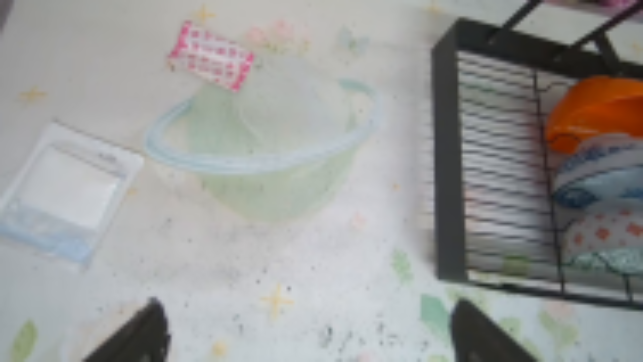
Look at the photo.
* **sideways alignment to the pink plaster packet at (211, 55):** left 11 centimeters
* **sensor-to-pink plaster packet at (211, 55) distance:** 35 centimeters
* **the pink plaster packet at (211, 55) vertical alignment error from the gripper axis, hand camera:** up 3 centimeters
